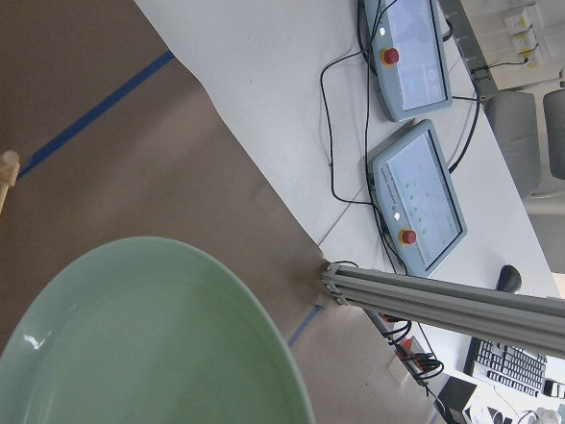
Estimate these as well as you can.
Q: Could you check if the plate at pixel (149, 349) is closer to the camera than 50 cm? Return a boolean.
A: True
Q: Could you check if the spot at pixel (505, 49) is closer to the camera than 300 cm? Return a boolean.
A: True
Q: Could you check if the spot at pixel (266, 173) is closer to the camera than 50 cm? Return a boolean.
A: False
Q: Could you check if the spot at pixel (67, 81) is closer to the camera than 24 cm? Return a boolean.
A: False
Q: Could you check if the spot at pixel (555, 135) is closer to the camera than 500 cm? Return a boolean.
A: True
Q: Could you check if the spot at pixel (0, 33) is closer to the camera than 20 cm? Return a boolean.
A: False
